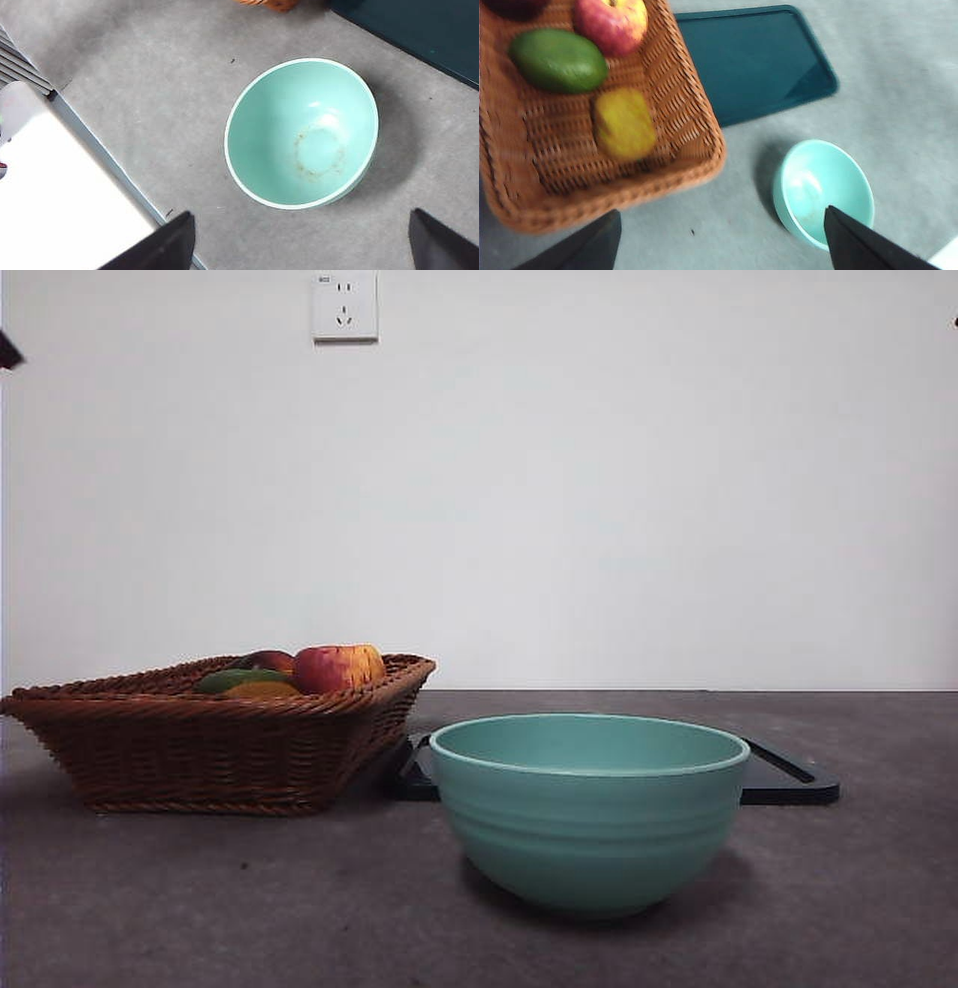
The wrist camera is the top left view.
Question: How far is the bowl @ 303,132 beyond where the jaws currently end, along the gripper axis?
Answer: Estimated 24 centimetres.

